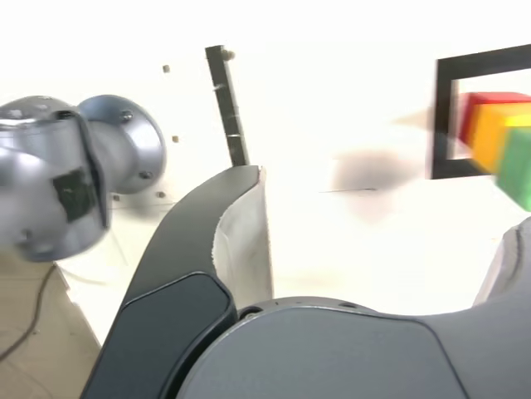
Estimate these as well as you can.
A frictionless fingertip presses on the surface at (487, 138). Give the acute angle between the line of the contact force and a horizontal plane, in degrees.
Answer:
2°
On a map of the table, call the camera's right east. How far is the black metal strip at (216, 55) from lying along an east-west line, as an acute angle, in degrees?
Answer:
80°
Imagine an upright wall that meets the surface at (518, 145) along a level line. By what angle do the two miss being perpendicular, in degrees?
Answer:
87°
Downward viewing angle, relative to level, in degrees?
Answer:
62°
